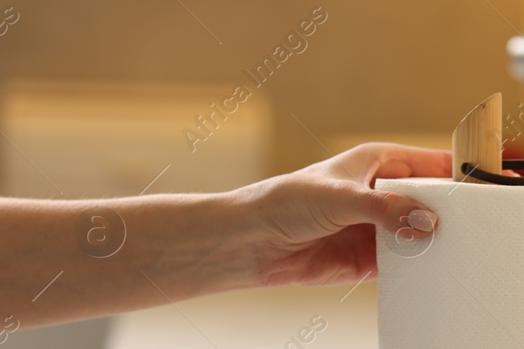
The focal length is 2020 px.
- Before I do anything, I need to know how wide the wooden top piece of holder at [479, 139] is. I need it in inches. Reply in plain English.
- Best guess: 1.0 inches.
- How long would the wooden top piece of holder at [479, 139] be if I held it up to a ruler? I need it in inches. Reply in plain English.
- That's around 1.8 inches.
